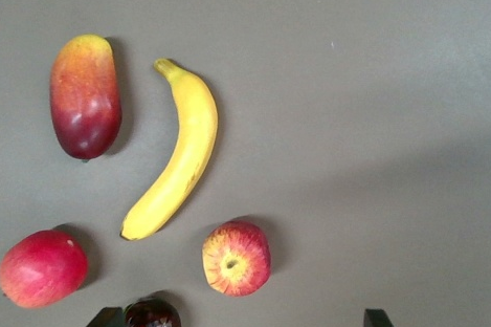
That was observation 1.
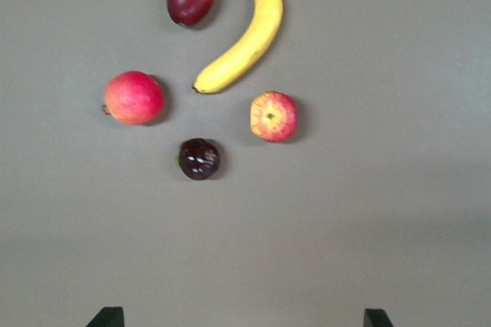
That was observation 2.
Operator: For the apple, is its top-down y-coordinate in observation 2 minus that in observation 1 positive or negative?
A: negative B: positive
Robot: A
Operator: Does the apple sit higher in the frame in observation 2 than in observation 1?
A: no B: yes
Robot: B
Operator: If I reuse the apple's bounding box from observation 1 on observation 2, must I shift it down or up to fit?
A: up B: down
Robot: A
